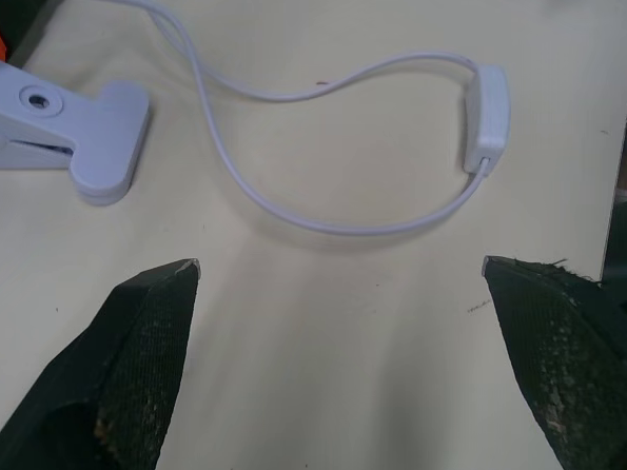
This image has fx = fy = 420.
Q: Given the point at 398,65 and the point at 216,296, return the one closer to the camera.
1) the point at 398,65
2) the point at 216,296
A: 2
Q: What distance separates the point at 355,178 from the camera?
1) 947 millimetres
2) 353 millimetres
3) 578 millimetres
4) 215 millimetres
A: 4
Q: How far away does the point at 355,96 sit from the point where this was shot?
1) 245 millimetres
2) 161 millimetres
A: 1
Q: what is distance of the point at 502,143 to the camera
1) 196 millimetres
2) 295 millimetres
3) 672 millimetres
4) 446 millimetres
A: 1
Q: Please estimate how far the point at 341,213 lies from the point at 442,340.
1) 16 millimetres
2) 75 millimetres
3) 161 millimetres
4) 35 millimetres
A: 2
